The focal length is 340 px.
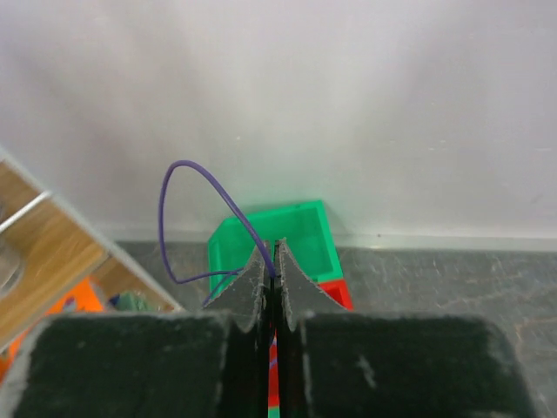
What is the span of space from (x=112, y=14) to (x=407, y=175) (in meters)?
0.357

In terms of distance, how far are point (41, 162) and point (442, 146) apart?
532 millimetres

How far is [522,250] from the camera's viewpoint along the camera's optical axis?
1.580 ft

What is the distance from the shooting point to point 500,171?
1.307 ft

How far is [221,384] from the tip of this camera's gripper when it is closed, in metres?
0.115

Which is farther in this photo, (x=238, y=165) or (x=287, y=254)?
(x=238, y=165)

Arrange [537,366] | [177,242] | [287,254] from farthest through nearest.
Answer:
[177,242] → [537,366] → [287,254]

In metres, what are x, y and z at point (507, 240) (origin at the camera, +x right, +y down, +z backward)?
(0.337, 0.046, -0.492)

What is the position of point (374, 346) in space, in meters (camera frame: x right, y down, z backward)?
(0.009, 0.013, -0.032)

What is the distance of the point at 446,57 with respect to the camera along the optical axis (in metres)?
0.296

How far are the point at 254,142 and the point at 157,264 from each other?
0.274 metres

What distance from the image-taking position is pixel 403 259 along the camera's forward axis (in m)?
0.496

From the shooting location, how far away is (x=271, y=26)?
11.40 inches

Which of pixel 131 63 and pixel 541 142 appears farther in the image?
pixel 541 142

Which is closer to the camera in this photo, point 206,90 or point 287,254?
point 287,254

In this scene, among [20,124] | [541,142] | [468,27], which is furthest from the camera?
[20,124]

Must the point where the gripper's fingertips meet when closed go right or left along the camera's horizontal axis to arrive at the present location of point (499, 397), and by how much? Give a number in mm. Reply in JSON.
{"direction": "right", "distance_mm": 22}

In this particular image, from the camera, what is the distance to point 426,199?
0.456 m

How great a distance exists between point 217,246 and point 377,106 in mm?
291

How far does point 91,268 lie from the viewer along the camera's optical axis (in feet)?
0.893

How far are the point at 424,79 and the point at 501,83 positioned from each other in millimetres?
69

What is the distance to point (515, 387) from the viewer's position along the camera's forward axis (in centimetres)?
3.0

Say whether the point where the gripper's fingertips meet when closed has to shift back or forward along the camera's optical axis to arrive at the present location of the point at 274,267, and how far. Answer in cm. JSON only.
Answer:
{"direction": "back", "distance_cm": 3.5}

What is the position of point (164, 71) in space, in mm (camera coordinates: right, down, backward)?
(-112, -137, -337)

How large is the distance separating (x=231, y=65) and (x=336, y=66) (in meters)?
0.100

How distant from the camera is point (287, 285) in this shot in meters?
0.098

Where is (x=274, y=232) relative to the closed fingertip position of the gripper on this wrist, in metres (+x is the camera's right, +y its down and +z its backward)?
(-0.001, 0.015, -0.357)
